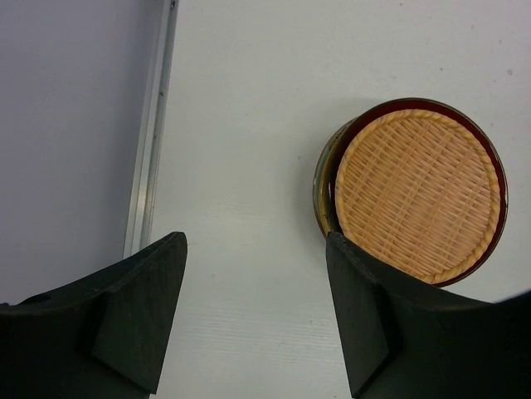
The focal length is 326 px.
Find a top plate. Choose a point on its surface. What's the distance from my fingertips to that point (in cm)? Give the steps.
Where the fingertips would meet: pixel (255, 239), depth ≈ 14.9 cm
Top plate: pixel (419, 195), depth ≈ 33.2 cm
Ahead = object depth - fingertip depth = 33.2 - 14.9 = 18.3 cm
Right of the fingertips ≈ 16.2 cm
Down from the fingertips ≈ -2.5 cm
Distance = sqrt(ahead^2 + right^2 + down^2) = sqrt(18.3^2 + 16.2^2 + (-2.5)^2) = 24.6 cm
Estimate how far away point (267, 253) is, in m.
0.400
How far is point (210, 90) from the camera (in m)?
0.422
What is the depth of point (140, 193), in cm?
40.3
